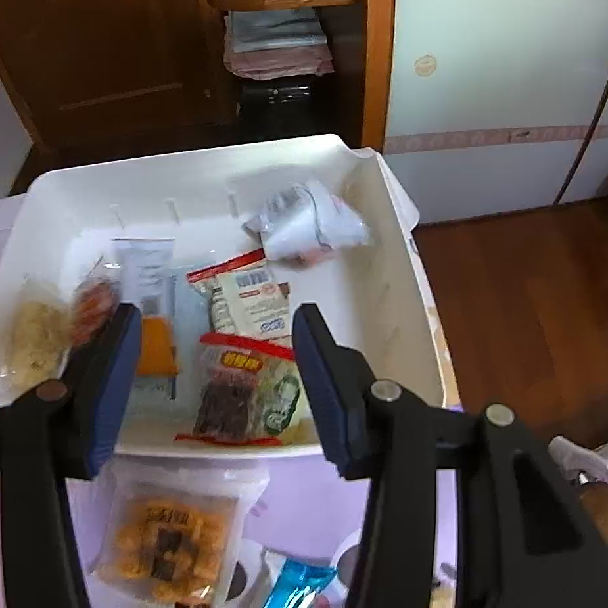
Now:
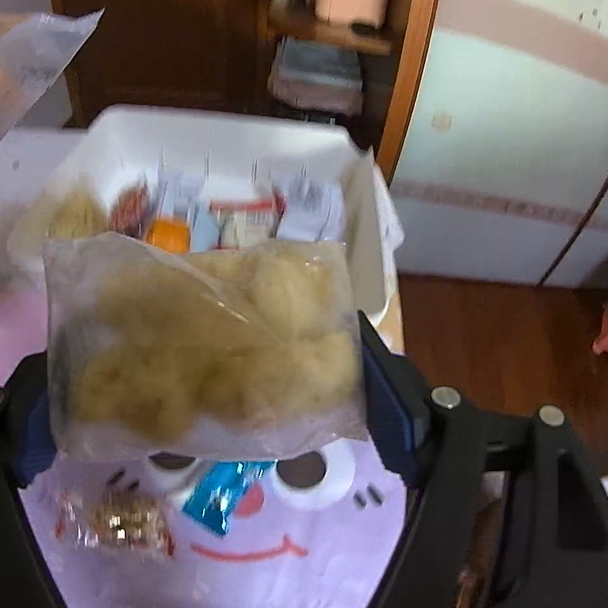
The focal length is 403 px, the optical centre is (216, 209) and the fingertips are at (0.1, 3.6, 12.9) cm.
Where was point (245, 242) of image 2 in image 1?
[243, 317]
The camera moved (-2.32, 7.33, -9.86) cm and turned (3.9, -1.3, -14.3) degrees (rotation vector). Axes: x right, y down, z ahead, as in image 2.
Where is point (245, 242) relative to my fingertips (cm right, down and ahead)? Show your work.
Same point in image 1: (243, 317)
Lens distortion: small
Corrected for the turn = (243, 317) rotated by (-3.9, 1.3, 14.3) degrees = (221, 351)
Shift in y = 351 - 242 = 109 px
Pixels from centre = 351 - 209 = 142 px
Depth = (focal length * move down - pixels from centre * move ahead) / shift = (403 * 7.33 - 142 * (-9.86)) / 109 = (2953.99 - (-1400.12)) / 109 = 4354.11 / 109 = 39.9 cm
Right of the camera = (x - centre x) * depth / focal length = (245 - 216) * 39.9 / 403 = 2.9 cm
Down from the camera = (y - centre y) * depth / focal length = (242 - 209) * 39.9 / 403 = 3.3 cm
From the fingertips = (right, down, depth) - fingertips = (2.9, 3.3, 39.9) - (0.1, 3.6, 12.9) = (2.8, -0.3, 27.0) cm
Would closing now pinch that exact spot? no
